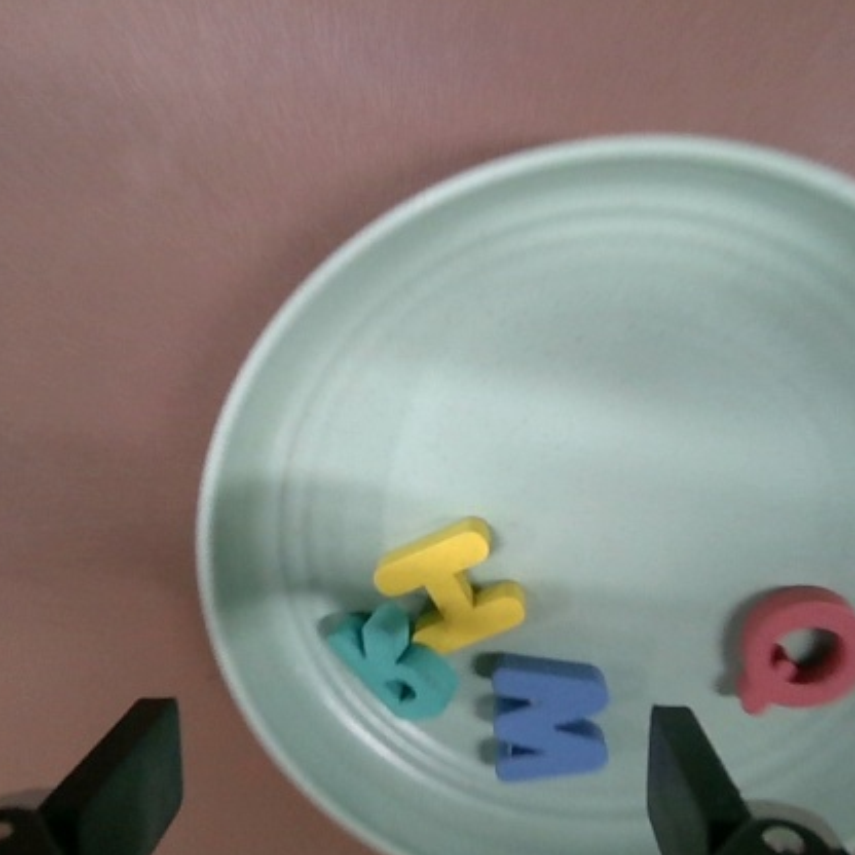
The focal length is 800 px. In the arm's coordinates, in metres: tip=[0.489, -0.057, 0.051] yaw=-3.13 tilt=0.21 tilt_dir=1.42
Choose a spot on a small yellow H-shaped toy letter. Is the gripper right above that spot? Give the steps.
Small yellow H-shaped toy letter: pixel (430, 564)
Going straight down, the gripper lands at: (433, 628)
Offset right in the image: about -0.001 m
Offset up in the image: about 0.019 m
Image right, in the arm's axes = (cos(yaw), sin(yaw)) = (cos(-3.13), sin(-3.13)) = (-1.000, -0.012)
Image up, in the arm's axes = (-sin(yaw), cos(yaw)) = (0.012, -1.000)
Move = offset right * image right + offset up * image up = -0.001 * (-1.000, -0.012) + 0.019 * (0.012, -1.000) = (0.001, -0.019) m
Target = tip + move = (0.489, -0.057) + (0.001, -0.019) = (0.490, -0.076) m
Length of the move = sqrt(0.001^2 + (-0.019)^2) = 0.019 m
Lined up (within 0.02 m)? 0.019 < 0.02, so yes
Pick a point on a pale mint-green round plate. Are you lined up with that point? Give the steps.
Pale mint-green round plate: pixel (710, 379)
Going straight down, the gripper lands at: (433, 628)
Offset right in the image: about 0.069 m
Offset up in the image: about 0.065 m
Image right, in the arm's axes = (cos(yaw), sin(yaw)) = (cos(-3.13), sin(-3.13)) = (-1.000, -0.012)
Image up, in the arm's axes = (-sin(yaw), cos(yaw)) = (0.012, -1.000)
Move = offset right * image right + offset up * image up = 0.069 * (-1.000, -0.012) + 0.065 * (0.012, -1.000) = (-0.068, -0.066) m
Target = tip + move = (0.489, -0.057) + (-0.068, -0.066) = (0.421, -0.123) m
Length of the move = sqrt((-0.068)^2 + (-0.066)^2) = 0.095 m
Lined up (within 0.02 m)? 0.095 >= 0.02, so no
